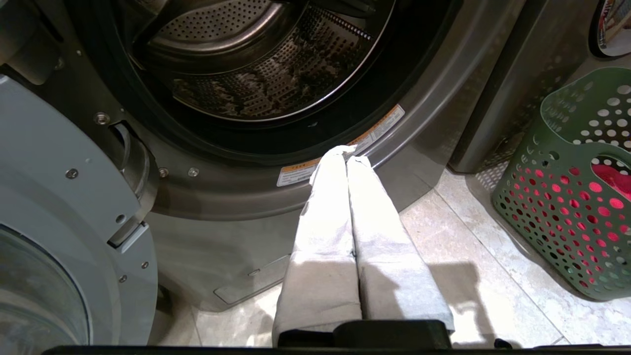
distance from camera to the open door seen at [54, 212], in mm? 208 millimetres or so.
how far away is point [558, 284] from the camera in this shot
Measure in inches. Maybe 27.8 inches.
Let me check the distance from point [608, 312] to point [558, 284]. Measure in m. It's about 0.096 metres.
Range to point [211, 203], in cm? I'd estimate 43.1 centimetres.
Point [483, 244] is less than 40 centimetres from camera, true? no
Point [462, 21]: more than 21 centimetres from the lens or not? yes
